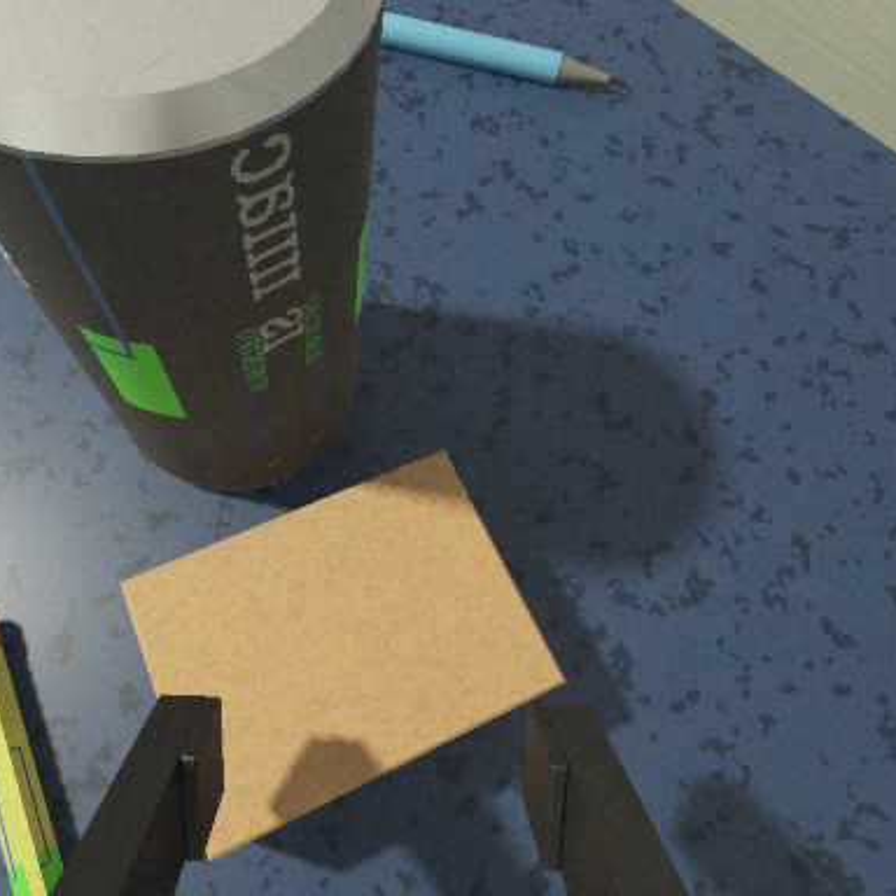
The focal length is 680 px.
<question>how far is the pen seen at (488,52) away from the gripper tips
Measure in cm. Use a full sentence.</question>
<answer>The gap from the gripper tips to the pen seen at (488,52) is around 23.2 cm.</answer>
<question>Up or down relative to the camera picture to get the arm pointing at the can? Use a full sentence.</question>
<answer>Per the wrist feed, pointing the jaws at the can needs a move up.</answer>
<question>For alignment with the pencil seen at (5,757), is a rightward move of the end effector required?</question>
<answer>No</answer>
<question>How far are you from the box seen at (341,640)? Measure from the fingertips. Measure in cm. Use a full sentence.</question>
<answer>Measured from the fingertips, the box is 3.2 cm away.</answer>
<question>What forward advance puts the fingertips level with the pencil seen at (5,757) (cm)? Use a full sentence.</question>
<answer>Moving straight along its axis, the tool tip reaches the level of the pencil seen at (5,757) after 3.3 cm.</answer>
<question>The can, left or right of the fingertips, and how much (cm)? Use a full sentence.</question>
<answer>The left/right gap between the gripper fingers and the can measures 2.5 cm left.</answer>
<question>How far left or right should I steer the arm to line up with the spot at (449,876) (cm)? Use a full sentence.</question>
<answer>Laterally, the spot at (449,876) lies away from the gripper tips by 1.7 cm right.</answer>
<question>Do I correct left or right to get aligned with the spot at (724,425)? Use a full sentence.</question>
<answer>In this image, the spot at (724,425) sits on the gripper's right.</answer>
